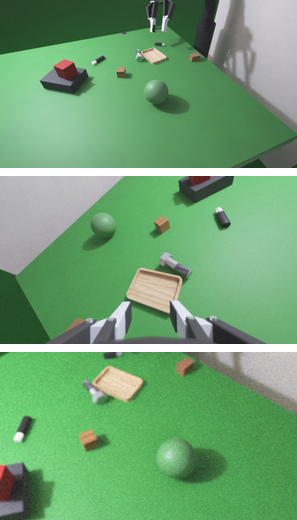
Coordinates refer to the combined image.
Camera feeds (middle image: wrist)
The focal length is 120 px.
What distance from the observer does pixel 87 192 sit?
551mm

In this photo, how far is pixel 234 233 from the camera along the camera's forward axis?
24.1 centimetres

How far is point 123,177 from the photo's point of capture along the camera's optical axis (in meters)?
0.588

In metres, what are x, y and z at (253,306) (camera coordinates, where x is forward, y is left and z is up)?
(0.170, -0.145, -0.065)

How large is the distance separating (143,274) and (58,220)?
47.5 cm

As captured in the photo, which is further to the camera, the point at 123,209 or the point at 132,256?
the point at 123,209

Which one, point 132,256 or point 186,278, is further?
point 132,256

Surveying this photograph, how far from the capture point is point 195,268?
0.226 meters

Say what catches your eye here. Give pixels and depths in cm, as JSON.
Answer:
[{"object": "block", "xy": [162, 224], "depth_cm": 28.2}, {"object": "plug", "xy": [222, 218], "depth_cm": 25.4}, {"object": "ball", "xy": [103, 225], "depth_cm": 31.0}, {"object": "box", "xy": [203, 187], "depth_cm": 30.0}, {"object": "bolt", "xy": [174, 265], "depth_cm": 22.1}, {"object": "tray", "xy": [154, 289], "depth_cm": 22.5}]

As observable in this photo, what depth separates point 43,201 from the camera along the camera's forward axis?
17.58 inches

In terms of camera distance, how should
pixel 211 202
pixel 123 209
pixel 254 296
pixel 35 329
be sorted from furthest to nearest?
pixel 35 329 > pixel 123 209 > pixel 211 202 > pixel 254 296

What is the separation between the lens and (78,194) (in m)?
0.527

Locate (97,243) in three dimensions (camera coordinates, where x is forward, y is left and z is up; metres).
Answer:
(0.361, 0.150, 0.049)

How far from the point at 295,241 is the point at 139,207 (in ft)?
1.199

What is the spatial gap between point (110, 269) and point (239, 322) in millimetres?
254

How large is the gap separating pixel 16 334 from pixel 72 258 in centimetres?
130.0

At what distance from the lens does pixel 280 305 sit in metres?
0.162

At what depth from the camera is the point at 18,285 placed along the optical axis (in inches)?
55.83
